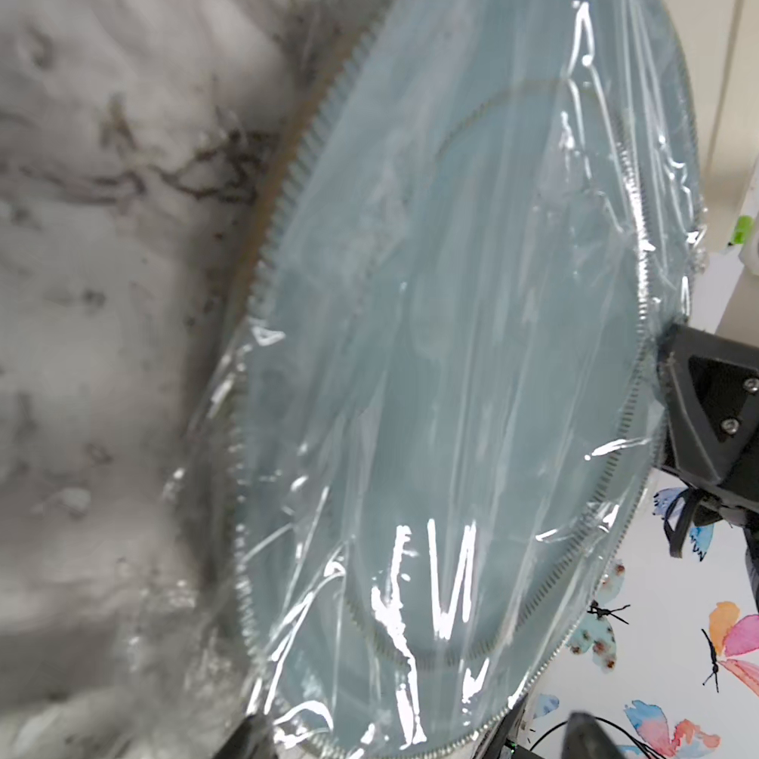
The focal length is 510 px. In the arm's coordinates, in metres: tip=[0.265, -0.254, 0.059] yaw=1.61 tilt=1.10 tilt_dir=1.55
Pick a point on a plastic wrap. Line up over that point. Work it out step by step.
Plastic wrap: pixel (432, 423)
Going straight down, the gripper lands at: (279, 665)
Offset right in the picture ~ 0.042 m
Offset up in the picture ~ 0.037 m
Picture right, in the arm's axes = (cos(yaw), sin(yaw)) = (cos(1.61), sin(1.61)) = (-0.039, 0.999)
Picture up, in the arm's axes = (-sin(yaw), cos(yaw)) = (-0.999, -0.039)
Move = offset right * picture right + offset up * picture up = 0.042 * (-0.039, 0.999) + 0.037 * (-0.999, -0.039) = (-0.039, 0.041) m
New position = tip + move = (0.265, -0.254) + (-0.039, 0.041) = (0.226, -0.213) m
Length of the move = sqrt((-0.039)**2 + 0.041**2) = 0.057 m
Lined up to begin with (within 0.02 m)? 0.057 >= 0.02, so no
